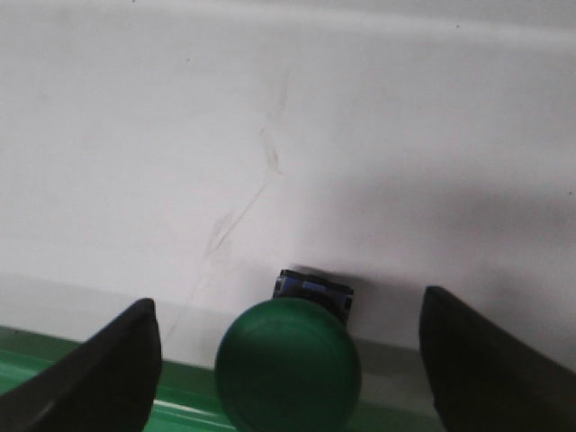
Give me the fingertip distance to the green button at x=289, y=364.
roughly 0.010 meters
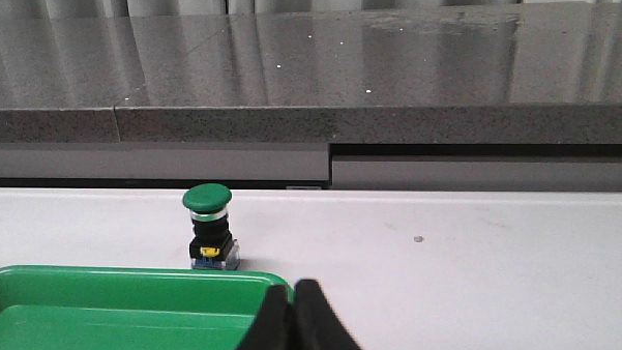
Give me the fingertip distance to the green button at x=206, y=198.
roughly 0.286 meters
